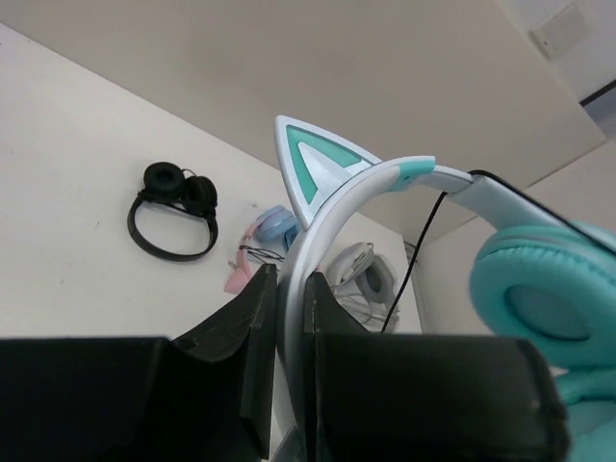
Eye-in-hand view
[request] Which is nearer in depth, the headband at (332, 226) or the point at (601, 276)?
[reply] That's the headband at (332, 226).
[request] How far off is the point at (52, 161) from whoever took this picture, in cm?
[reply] Maybe 58.0 cm.
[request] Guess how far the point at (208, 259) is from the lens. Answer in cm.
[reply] 67.6 cm, roughly.
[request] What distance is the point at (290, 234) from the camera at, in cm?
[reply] 78.1 cm, roughly.
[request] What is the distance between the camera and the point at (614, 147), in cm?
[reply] Around 85.7 cm.
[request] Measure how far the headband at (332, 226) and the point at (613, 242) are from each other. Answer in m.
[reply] It's about 0.132 m.
